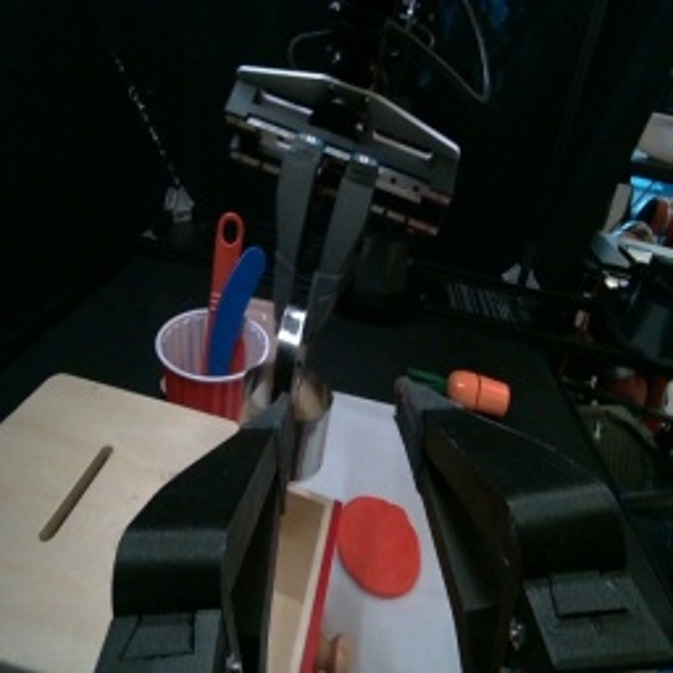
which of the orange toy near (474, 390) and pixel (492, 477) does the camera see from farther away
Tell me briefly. The farther one is the orange toy near (474, 390).
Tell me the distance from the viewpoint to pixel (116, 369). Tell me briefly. I'd say 50.0 cm.
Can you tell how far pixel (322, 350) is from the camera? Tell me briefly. Around 58.8 cm.
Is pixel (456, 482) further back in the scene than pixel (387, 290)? No.
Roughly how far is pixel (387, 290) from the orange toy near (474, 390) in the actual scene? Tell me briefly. That's roughly 22.6 cm.
